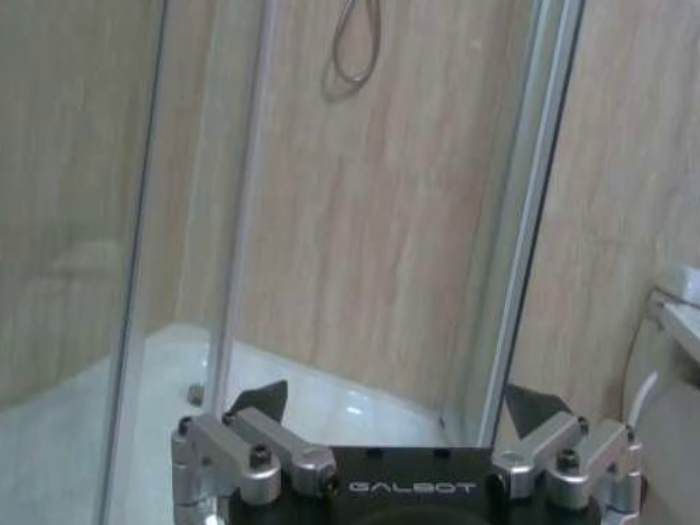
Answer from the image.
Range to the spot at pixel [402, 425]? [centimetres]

Estimated at 115.0 centimetres.

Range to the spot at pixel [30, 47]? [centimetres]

Estimated at 46.1 centimetres.

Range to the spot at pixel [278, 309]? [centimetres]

Estimated at 123.5 centimetres.

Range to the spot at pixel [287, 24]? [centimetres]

Estimated at 116.7 centimetres.

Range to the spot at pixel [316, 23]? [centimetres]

Estimated at 115.6 centimetres.

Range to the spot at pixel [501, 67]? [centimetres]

Estimated at 103.8 centimetres.

